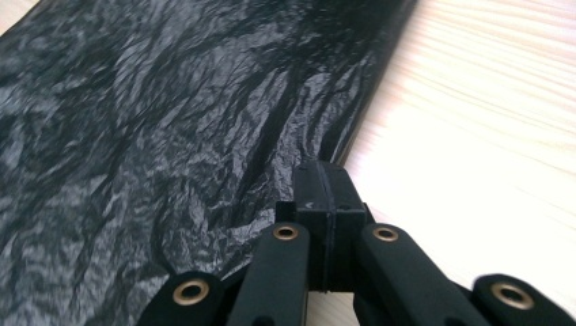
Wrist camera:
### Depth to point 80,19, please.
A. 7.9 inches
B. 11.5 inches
A

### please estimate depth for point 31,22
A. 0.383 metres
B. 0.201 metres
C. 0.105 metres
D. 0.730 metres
B

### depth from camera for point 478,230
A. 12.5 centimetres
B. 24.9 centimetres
A

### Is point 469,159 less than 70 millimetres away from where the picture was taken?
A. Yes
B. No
B

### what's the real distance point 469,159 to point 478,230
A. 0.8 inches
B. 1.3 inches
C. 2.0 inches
B

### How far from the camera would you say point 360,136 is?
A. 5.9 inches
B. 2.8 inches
A

